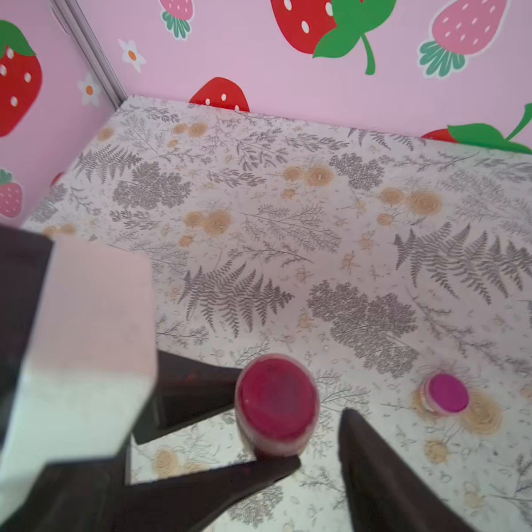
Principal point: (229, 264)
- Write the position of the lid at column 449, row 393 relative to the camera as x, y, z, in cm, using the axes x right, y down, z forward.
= 20.4, 11.6, 27.7
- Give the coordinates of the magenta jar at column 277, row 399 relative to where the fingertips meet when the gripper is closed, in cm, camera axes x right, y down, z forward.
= 1.7, -0.4, 1.1
